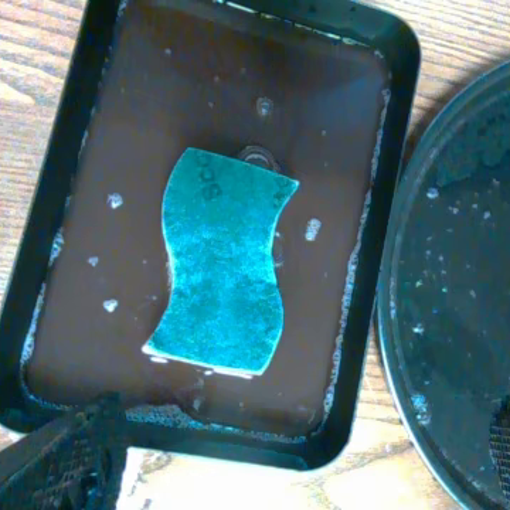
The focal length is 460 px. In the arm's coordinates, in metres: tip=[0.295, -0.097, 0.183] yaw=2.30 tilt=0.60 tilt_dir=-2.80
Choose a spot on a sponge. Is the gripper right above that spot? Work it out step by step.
Sponge: at (227, 197)
Where the gripper would land: (235, 344)
Error right in the picture ≈ -0.007 m
Error up in the picture ≈ 0.080 m
Picture right, in the arm's axes = (cos(yaw), sin(yaw)) = (cos(2.30), sin(2.30)) = (-0.666, 0.746)
Picture up, in the arm's axes = (-sin(yaw), cos(yaw)) = (-0.746, -0.666)
Move = error right · picture right + error up · picture up = -0.007 · (-0.666, 0.746) + 0.080 · (-0.746, -0.666) = (-0.055, -0.059) m
New position = tip + move = (0.295, -0.097) + (-0.055, -0.059) = (0.240, -0.156) m
Distance to move = √((-0.055)² + (-0.059)²) = 0.081 m
Lined up (within 0.02 m)? 0.081 ≥ 0.02, so no
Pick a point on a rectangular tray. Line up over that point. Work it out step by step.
Rectangular tray: at (180, 61)
Where the gripper would land: (235, 344)
Error right in the picture ≈ -0.036 m
Error up in the picture ≈ 0.167 m
Picture right, in the arm's axes = (cos(yaw), sin(yaw)) = (cos(2.30), sin(2.30)) = (-0.666, 0.746)
Picture up, in the arm's axes = (-sin(yaw), cos(yaw)) = (-0.746, -0.666)
Move = error right · picture right + error up · picture up = -0.036 · (-0.666, 0.746) + 0.167 · (-0.746, -0.666) = (-0.101, -0.138) m
New position = tip + move = (0.295, -0.097) + (-0.101, -0.138) = (0.194, -0.235) m
Distance to move = √((-0.101)² + (-0.138)²) = 0.171 m
Lined up before the move (within 0.02 m)? 0.171 ≥ 0.02, so no
